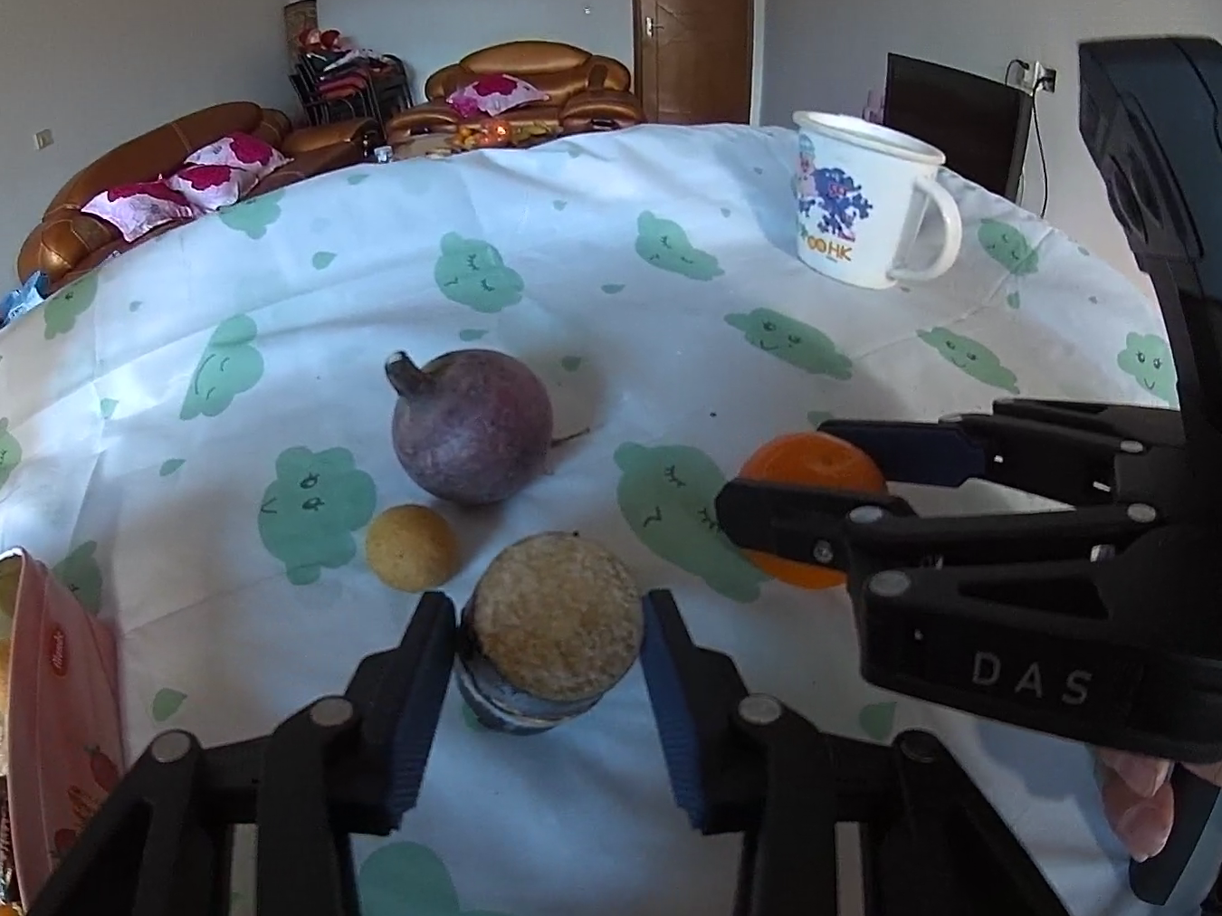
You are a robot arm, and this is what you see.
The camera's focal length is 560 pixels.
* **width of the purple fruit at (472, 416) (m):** 0.05
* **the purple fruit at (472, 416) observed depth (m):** 0.16
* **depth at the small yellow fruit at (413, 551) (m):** 0.15
